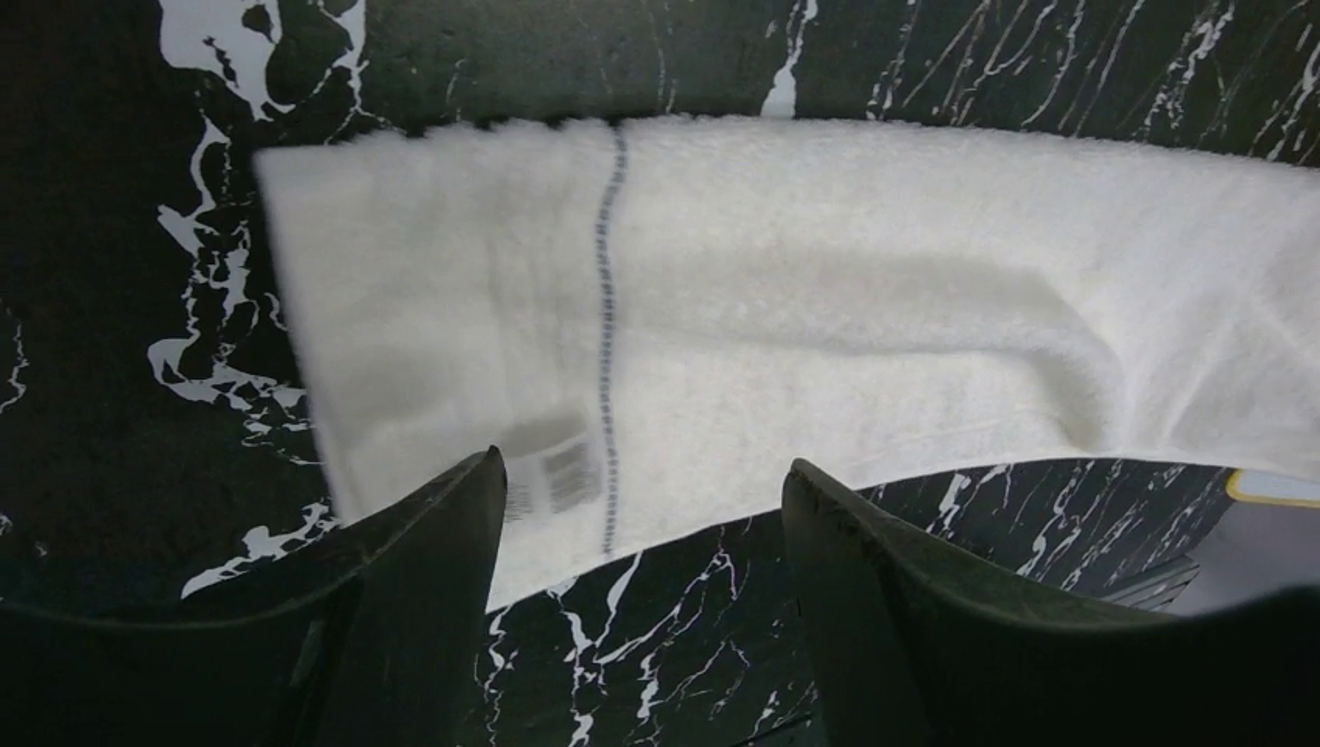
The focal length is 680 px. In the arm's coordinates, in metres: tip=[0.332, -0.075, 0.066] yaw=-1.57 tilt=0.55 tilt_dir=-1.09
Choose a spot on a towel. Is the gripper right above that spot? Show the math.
Towel: at (662, 302)
Spot straight below the gripper: (557, 357)
Error right in the image ≈ 0.031 m
Error up in the image ≈ 0.010 m
Image right, in the arm's axes = (cos(yaw), sin(yaw)) = (cos(-1.57), sin(-1.57)) = (0.001, -1.000)
Image up, in the arm's axes = (-sin(yaw), cos(yaw)) = (1.000, 0.001)
Move = error right × image right + error up × image up = 0.031 × (0.001, -1.000) + 0.010 × (1.000, 0.001) = (0.010, -0.031) m
Goal = tip + move = (0.332, -0.075) + (0.010, -0.031) = (0.342, -0.106) m
Distance to move = √(0.010² + (-0.031)²) = 0.033 m
Lined up (within 0.02 m)? 0.033 ≥ 0.02, so no
